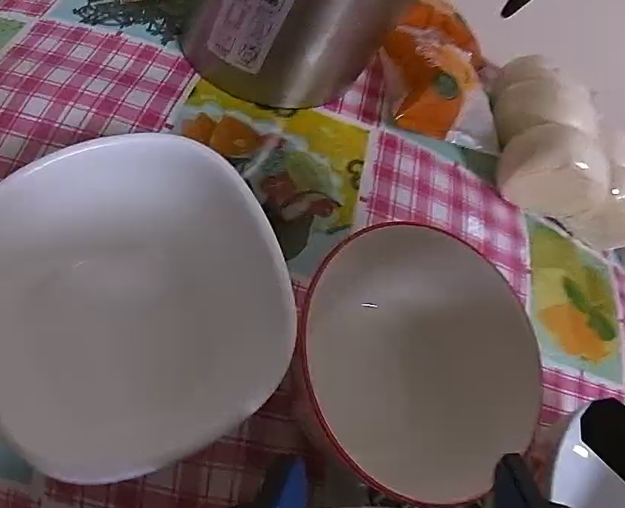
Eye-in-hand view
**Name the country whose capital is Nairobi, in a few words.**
Kenya

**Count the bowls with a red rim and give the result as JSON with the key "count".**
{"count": 1}

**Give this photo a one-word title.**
Tableware

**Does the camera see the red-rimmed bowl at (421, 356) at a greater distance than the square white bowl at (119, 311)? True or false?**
True

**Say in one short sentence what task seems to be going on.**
A gripper seems to be handling bowls on a table.

